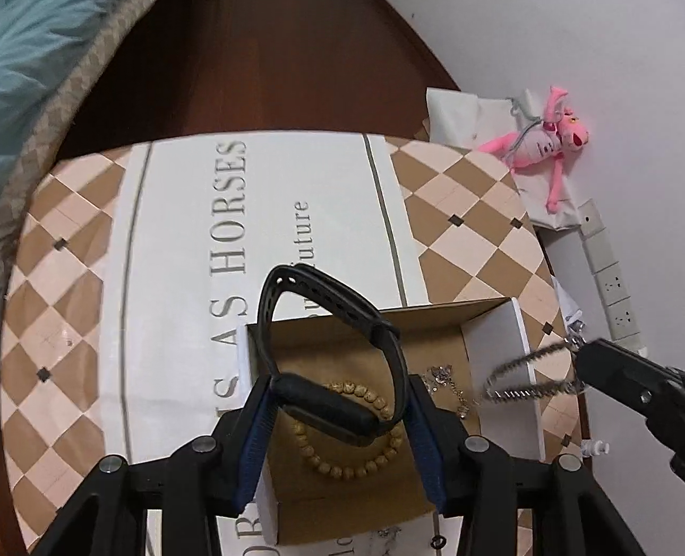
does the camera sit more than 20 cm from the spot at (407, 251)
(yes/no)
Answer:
yes
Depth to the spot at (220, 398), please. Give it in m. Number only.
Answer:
0.207
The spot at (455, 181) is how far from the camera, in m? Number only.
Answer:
0.332
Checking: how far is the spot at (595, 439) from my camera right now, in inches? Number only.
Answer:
24.3
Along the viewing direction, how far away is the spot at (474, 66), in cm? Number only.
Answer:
94.3
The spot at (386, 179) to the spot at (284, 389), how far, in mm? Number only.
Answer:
254
